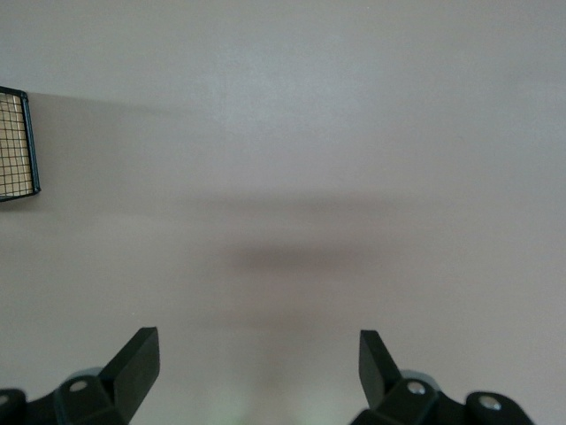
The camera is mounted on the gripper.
[request] Can you measure point (517, 144) to point (301, 19)? In cm, please. Roughly is fine.
[reply] About 39 cm.
[request] point (517, 144) further than 40 cm from cam
[reply] Yep.
[request] Can you tell how far point (301, 19) is from the camera? In cm, please. Roughly is fine.
[reply] About 49 cm.
[request] Camera-to-point (388, 172) range? In cm, please. Roughly is fine.
[reply] About 54 cm.
[request] Is distance camera to point (347, 231) smaller than 110 cm?
[reply] Yep.
[request] Estimate how far from the lens point (474, 113) is. In cm, please. Roughly is fine.
[reply] About 52 cm.
